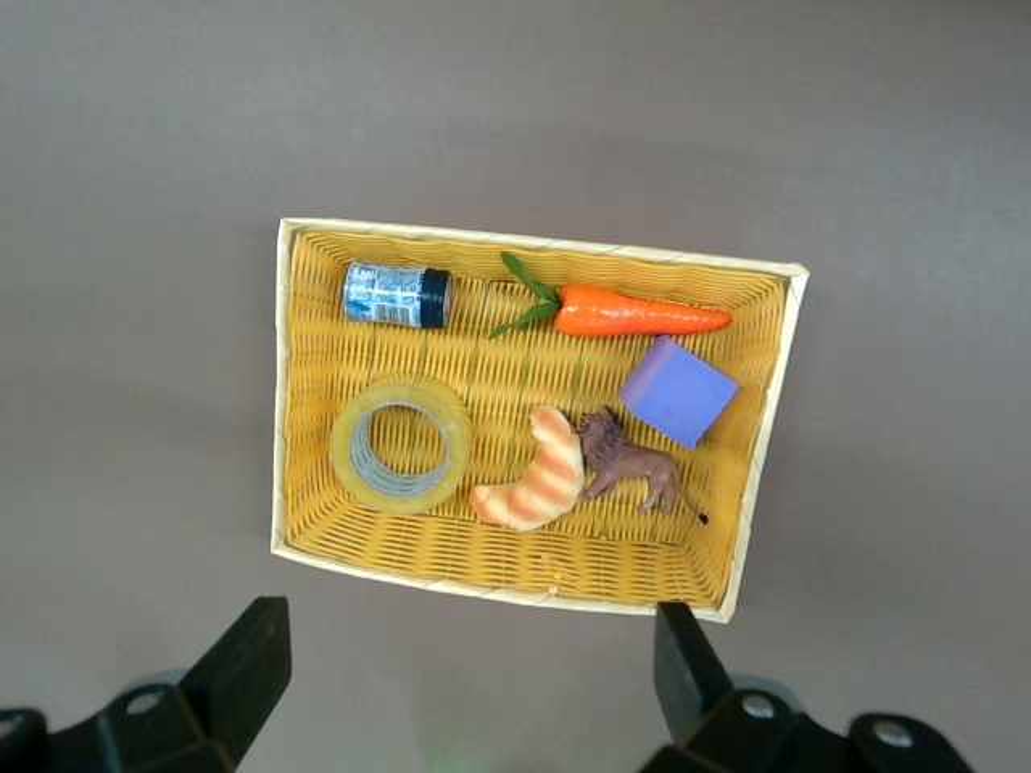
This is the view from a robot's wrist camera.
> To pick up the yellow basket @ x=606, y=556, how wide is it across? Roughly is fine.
The width of the yellow basket @ x=606, y=556 is 38 cm.
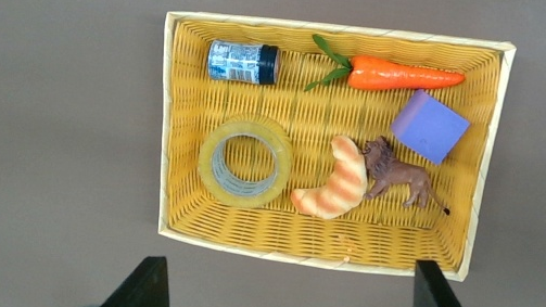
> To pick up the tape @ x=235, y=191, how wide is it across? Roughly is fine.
The width of the tape @ x=235, y=191 is 11 cm.
